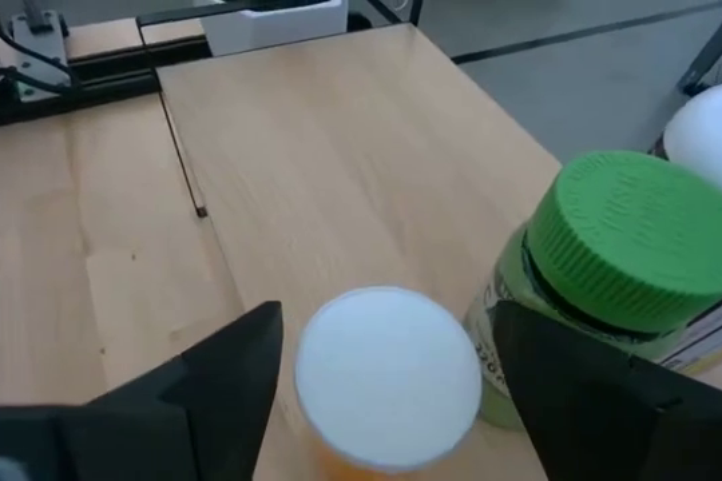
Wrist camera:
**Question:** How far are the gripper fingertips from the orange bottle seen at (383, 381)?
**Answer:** 0.6 in

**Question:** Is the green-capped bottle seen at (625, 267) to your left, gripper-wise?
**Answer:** No

